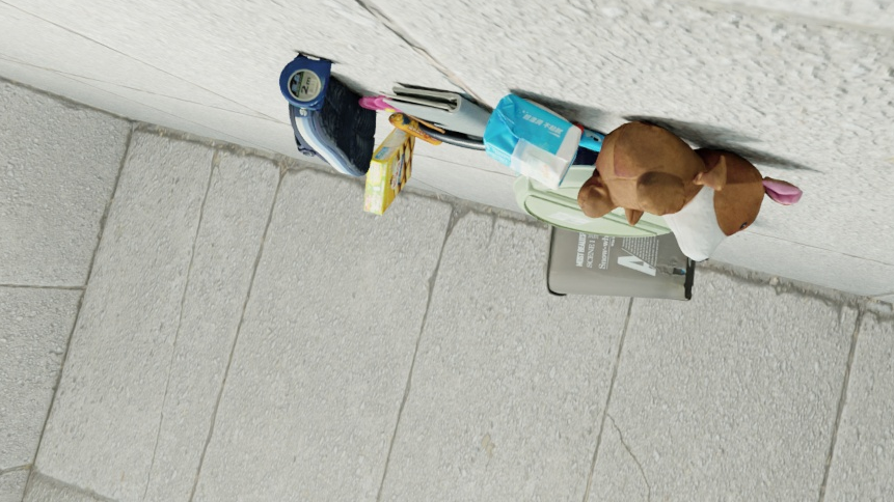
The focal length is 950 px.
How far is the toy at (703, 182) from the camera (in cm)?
92.7
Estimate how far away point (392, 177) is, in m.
1.382
